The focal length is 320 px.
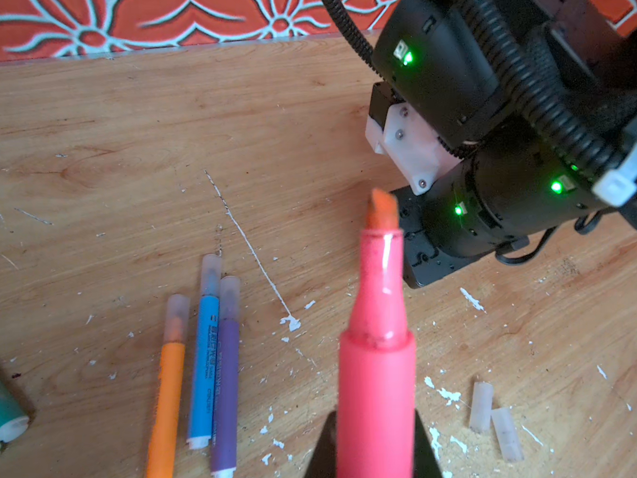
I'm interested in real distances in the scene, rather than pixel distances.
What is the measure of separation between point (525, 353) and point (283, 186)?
0.932 ft

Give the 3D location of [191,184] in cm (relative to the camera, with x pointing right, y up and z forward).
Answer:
(-12.1, 5.0, 33.9)

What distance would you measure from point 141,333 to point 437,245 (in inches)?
9.06

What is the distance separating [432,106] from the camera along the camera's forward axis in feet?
0.464

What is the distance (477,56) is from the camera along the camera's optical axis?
0.396ft

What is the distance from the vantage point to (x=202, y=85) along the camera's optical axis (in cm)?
41.0

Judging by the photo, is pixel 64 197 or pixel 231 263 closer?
pixel 231 263

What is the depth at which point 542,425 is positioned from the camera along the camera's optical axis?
246mm

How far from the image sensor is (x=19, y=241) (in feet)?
0.974

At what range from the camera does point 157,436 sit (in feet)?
0.729

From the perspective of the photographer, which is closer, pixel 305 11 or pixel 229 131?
pixel 229 131

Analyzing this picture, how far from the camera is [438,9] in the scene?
0.395 feet

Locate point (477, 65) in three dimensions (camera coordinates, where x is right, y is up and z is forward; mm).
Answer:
(64, 65, 122)

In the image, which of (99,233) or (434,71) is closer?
(434,71)

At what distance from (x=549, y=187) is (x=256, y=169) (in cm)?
28.5

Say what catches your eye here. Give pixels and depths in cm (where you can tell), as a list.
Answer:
- pink-red felt-tip marker [377, 366]
- slim blue pen [203, 361]: 24.6 cm
- slim orange pen [163, 404]: 23.1 cm
- slim purple pen [227, 380]: 24.1 cm

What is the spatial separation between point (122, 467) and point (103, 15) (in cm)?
44.2

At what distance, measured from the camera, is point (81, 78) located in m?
0.395
